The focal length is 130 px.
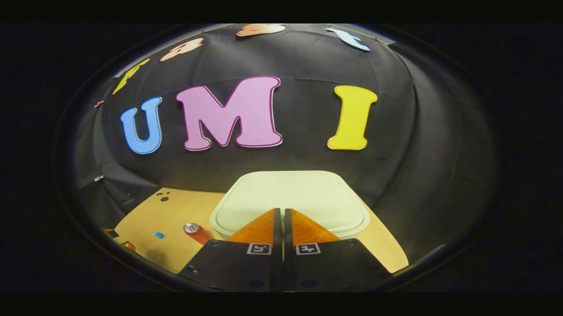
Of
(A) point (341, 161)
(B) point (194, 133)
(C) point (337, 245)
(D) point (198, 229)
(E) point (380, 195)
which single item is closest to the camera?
(C) point (337, 245)

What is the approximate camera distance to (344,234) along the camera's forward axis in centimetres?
11.9

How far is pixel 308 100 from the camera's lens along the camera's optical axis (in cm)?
34.7

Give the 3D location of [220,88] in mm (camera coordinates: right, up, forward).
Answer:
(-189, 278, 296)

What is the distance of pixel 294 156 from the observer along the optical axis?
471 mm

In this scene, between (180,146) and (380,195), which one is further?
(380,195)

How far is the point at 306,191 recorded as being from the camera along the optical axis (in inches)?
8.37

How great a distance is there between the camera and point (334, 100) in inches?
13.47

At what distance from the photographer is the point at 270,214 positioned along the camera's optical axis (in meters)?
0.132

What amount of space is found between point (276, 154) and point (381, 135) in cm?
44.5

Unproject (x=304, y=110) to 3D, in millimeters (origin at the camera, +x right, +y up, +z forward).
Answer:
(69, 202, 369)

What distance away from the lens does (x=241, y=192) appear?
0.212 metres

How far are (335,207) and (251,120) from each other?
356mm

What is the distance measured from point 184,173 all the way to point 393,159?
102.5 cm

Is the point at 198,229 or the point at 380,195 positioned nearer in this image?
the point at 198,229

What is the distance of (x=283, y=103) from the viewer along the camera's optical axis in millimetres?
353

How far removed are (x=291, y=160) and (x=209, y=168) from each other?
339 mm

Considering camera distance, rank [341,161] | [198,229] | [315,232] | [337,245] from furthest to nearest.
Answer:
[341,161] > [198,229] > [315,232] > [337,245]

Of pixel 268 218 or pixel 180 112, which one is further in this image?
pixel 180 112

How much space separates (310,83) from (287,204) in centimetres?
38.0

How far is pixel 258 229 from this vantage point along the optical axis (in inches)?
3.90

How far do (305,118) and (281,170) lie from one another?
0.237 meters

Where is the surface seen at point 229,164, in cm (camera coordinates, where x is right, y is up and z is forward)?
(-20.0, 1.9, 48.3)
